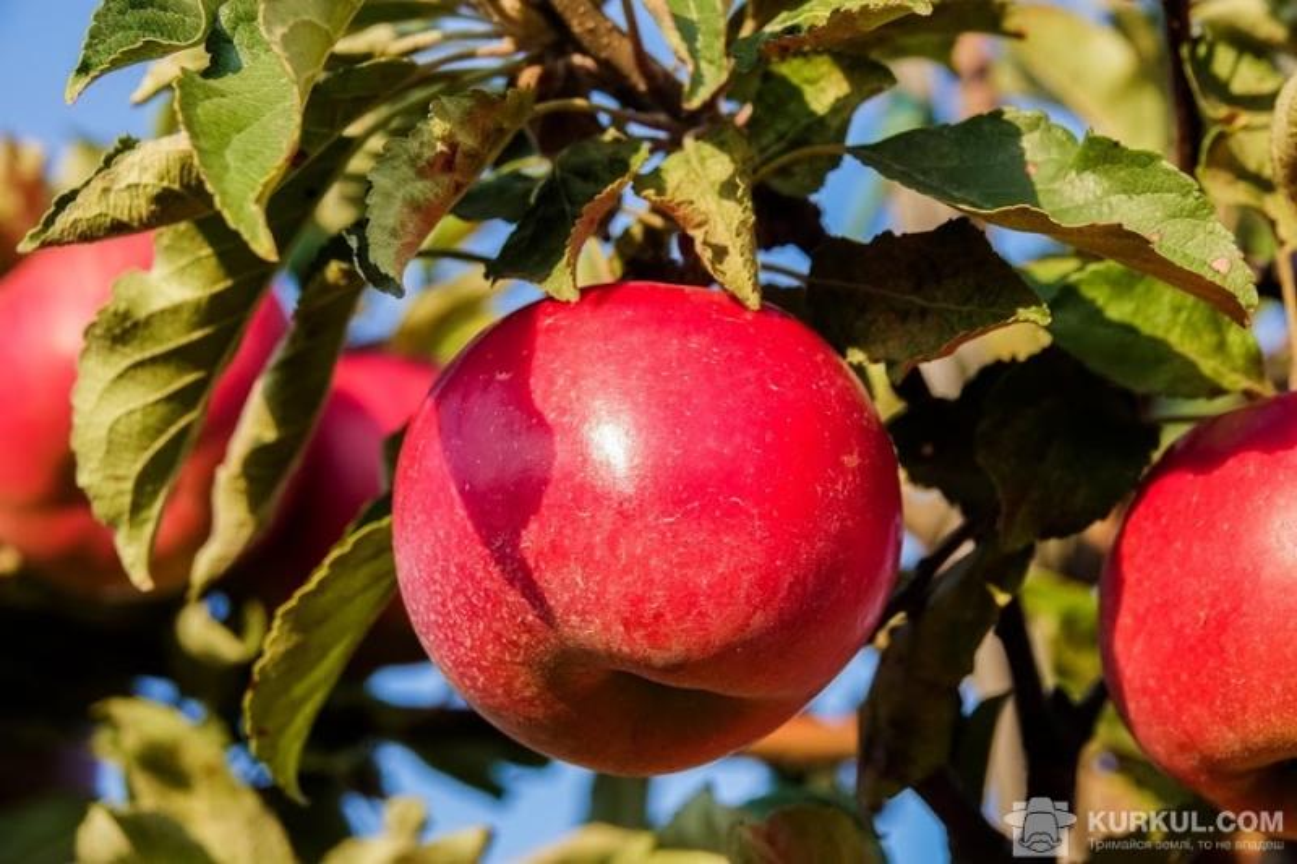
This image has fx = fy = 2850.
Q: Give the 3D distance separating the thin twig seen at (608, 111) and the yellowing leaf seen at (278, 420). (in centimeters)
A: I'd say 8.4 centimeters.
